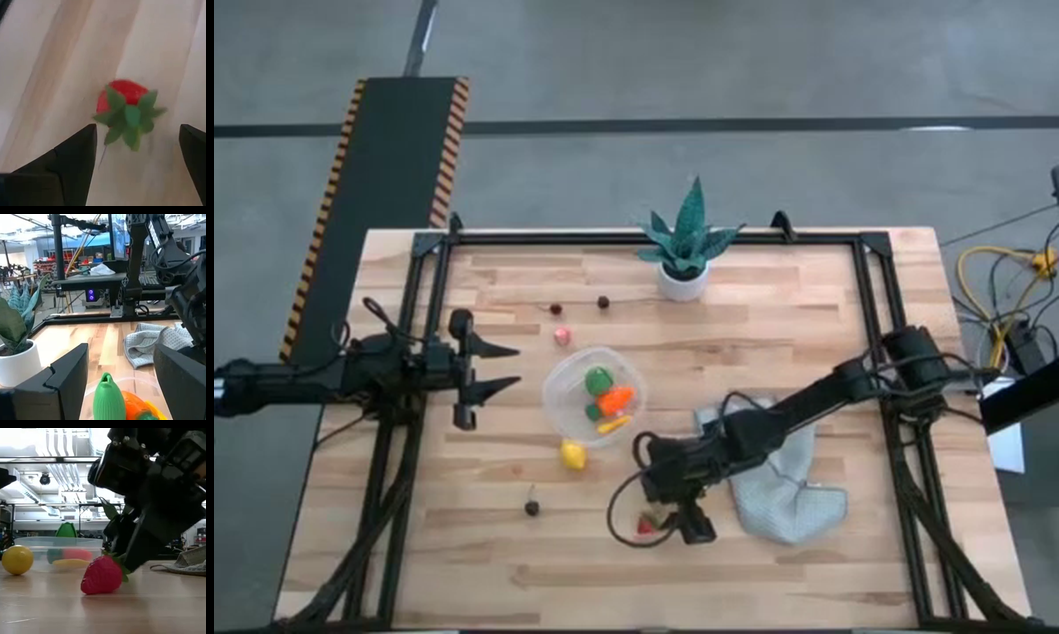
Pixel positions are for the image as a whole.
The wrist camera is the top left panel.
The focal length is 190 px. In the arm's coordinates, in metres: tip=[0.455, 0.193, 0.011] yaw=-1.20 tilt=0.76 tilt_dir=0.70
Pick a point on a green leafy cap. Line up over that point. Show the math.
Green leafy cap: at (125, 109)
Where the gripper would land: (147, 135)
Error right in the picture ≈ -0.012 m
Error up in the picture ≈ 0.014 m
Picture right, in the arm's axes = (cos(yaw), sin(yaw)) = (cos(-1.20), sin(-1.20)) = (0.362, -0.932)
Picture up, in the arm's axes = (-sin(yaw), cos(yaw)) = (0.932, 0.362)
Move = error right × picture right + error up × picture up = -0.012 × (0.362, -0.932) + 0.014 × (0.932, 0.362) = (0.009, 0.016) m
Target = tip + move = (0.455, 0.193) + (0.009, 0.016) = (0.464, 0.209) m
Distance to move = √(0.009² + 0.016²) = 0.018 m
Lined up to begin with (within 0.02 m)? 0.018 < 0.02, so yes
